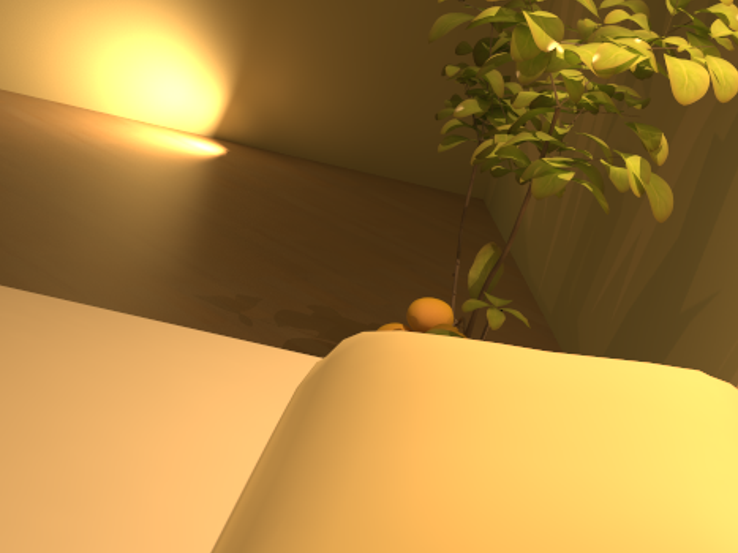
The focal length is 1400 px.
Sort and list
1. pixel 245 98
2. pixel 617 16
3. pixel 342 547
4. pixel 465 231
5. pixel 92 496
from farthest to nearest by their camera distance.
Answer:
pixel 245 98
pixel 465 231
pixel 617 16
pixel 92 496
pixel 342 547

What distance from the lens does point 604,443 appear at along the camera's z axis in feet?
3.67

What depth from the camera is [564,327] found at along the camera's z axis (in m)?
3.23

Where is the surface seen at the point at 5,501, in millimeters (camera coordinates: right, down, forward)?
(-297, 184, 1136)

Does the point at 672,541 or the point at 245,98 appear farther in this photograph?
the point at 245,98

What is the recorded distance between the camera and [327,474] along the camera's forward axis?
1.06 meters

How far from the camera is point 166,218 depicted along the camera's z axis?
3416mm

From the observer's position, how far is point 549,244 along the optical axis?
139 inches

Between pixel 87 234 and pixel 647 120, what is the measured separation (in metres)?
1.25

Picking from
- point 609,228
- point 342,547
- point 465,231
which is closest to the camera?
point 342,547

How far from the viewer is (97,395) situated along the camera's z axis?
1378 mm

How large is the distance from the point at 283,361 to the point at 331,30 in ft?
9.39

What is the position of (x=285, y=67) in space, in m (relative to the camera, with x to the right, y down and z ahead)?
(-0.26, -0.66, 4.36)

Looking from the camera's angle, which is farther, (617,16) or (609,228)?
(609,228)

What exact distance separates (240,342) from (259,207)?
213cm

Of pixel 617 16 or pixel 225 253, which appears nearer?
pixel 617 16

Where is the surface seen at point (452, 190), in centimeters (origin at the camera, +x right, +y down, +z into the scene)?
(26, -28, 450)

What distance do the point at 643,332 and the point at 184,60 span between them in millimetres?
2125

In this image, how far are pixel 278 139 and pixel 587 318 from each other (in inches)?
64.3

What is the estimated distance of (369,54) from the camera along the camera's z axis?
4359mm

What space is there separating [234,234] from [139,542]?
2.33m

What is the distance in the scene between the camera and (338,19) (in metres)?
4.32

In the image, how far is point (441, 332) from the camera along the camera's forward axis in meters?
1.71
